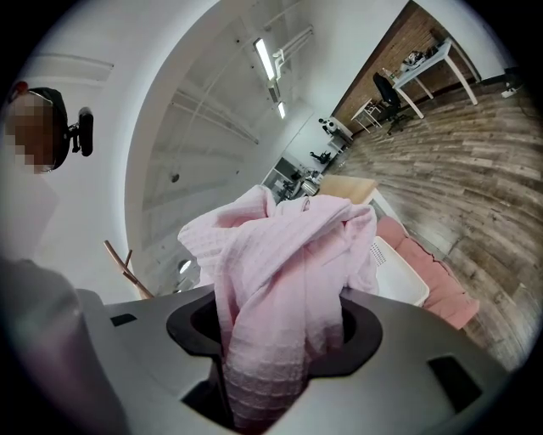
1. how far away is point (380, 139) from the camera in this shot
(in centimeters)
211.6 cm.
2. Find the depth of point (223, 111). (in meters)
Roughly 2.430 m from the viewpoint.
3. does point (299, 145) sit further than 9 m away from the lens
nope
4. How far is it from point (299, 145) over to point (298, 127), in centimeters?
The distance is about 79.1 cm.
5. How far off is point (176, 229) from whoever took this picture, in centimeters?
Roughly 366.2 cm.
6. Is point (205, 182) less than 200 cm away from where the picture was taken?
nope
